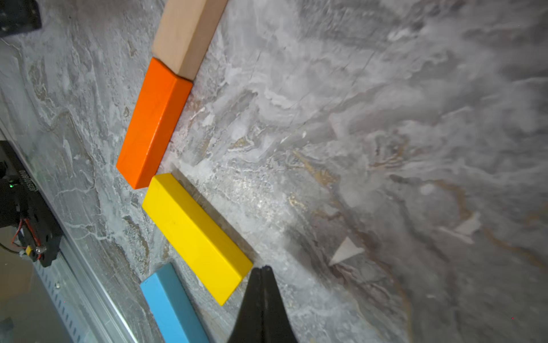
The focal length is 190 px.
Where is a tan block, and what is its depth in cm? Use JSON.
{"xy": [189, 22], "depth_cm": 11.0}
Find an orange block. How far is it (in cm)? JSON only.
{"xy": [164, 93], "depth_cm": 12.4}
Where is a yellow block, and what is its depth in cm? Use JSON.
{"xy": [212, 255], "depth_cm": 11.9}
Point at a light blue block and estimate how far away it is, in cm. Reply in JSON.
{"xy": [179, 325], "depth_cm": 14.4}
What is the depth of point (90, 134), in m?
0.19
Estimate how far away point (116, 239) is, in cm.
19.3
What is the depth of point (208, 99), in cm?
12.8
